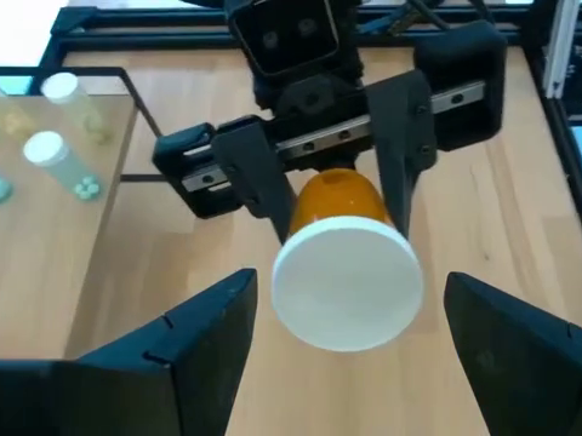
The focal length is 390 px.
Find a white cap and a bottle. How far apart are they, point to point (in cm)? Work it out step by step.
White cap: pixel (347, 285), depth: about 11.6 cm
Bottle: pixel (49, 153), depth: about 27.3 cm
Offset across the image: about 20.8 cm
Depth offset = 27.3 - 11.6 = 15.7 cm
Straight-line distance = sqrt(offset across the image^2 + depth offset^2) = sqrt(20.8^2 + 15.7^2) = 26.1 cm
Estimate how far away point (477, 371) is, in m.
0.089
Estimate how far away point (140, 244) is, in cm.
46.9
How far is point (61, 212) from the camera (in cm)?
32.0
